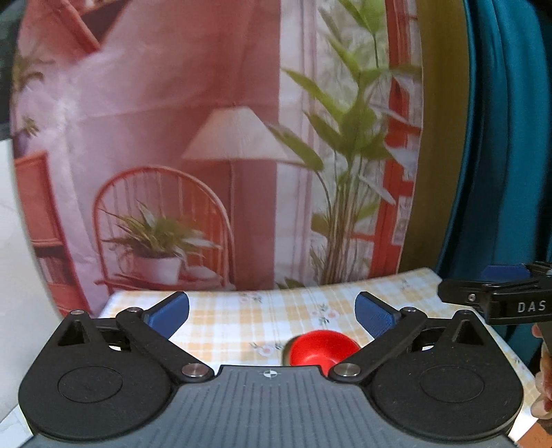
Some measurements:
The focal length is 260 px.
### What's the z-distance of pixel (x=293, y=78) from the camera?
It's about 0.50 m away.

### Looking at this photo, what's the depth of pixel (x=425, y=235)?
Depth: 0.67 m.

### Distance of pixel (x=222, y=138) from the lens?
About 0.53 m from the camera.

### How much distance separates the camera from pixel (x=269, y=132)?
Depth: 0.53 m.

